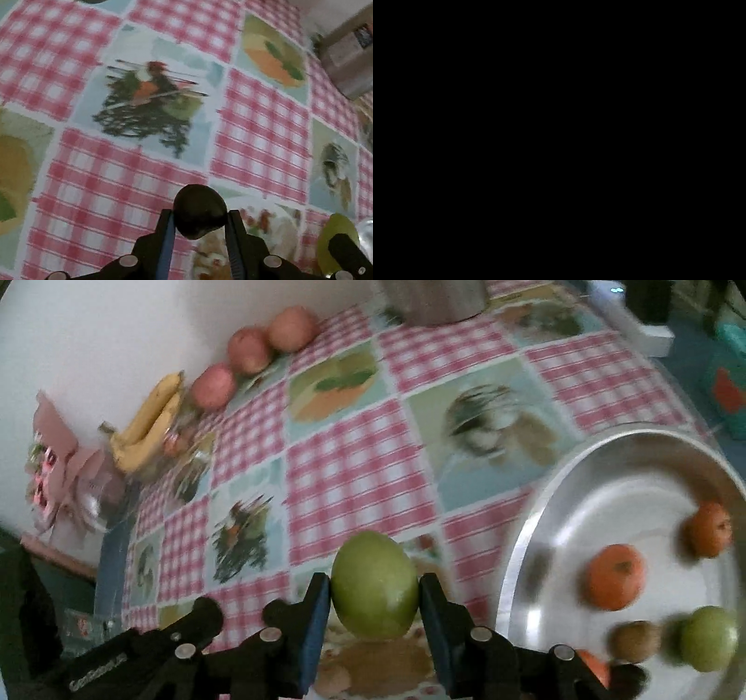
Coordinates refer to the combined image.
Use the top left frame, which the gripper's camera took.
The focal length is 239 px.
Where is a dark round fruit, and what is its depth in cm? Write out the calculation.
Pixel: (199, 217)
Edges: (185, 185), (209, 232)
Span in pixels = √((209 - 185)² + (232 - 185)²) = 53 px
True span ≈ 2.7 cm
Depth = focal length · true span / span in pixels = 239 · 2.7 / 53 = 12.2 cm
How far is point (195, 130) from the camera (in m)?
0.21
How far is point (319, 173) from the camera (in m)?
0.26
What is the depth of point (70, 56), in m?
0.17
